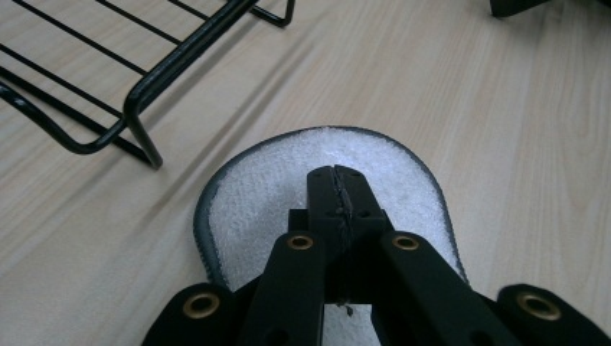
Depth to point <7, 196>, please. ~0.114 meters
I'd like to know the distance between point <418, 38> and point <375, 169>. ~0.114 meters
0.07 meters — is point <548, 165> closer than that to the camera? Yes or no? No
